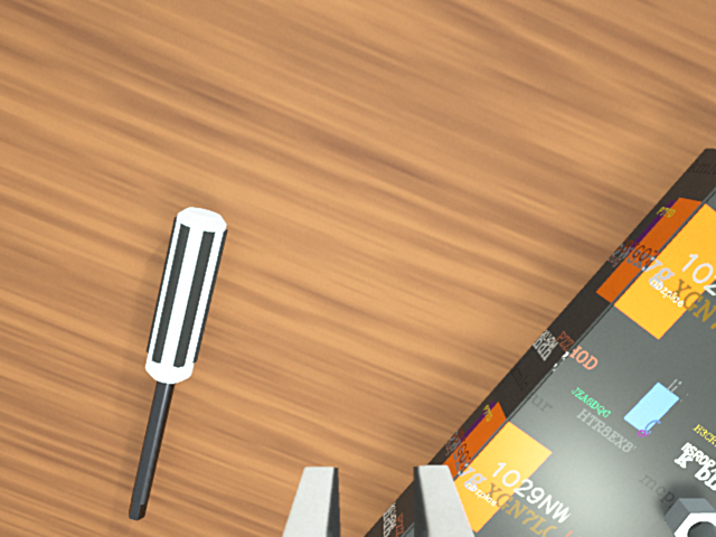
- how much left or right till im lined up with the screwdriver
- Left 0.085 m
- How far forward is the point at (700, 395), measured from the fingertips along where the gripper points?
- Approximately 0.099 m
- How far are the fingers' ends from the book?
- Approximately 0.139 m
